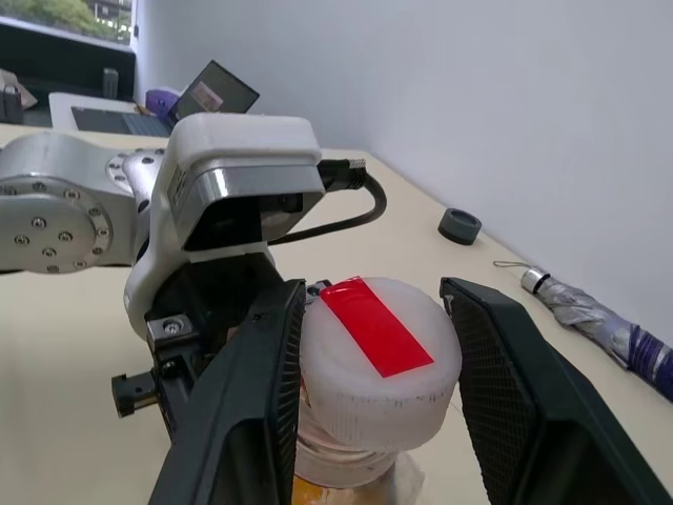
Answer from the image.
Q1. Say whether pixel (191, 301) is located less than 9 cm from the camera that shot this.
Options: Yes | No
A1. No

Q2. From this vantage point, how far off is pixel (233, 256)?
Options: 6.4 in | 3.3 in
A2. 6.4 in

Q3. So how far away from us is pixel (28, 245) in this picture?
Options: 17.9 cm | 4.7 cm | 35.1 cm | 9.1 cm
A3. 17.9 cm

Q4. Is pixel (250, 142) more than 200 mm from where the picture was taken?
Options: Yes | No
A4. No

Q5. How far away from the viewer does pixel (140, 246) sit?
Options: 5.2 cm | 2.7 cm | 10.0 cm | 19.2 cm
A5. 19.2 cm

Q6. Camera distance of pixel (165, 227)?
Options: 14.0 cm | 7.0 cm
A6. 14.0 cm

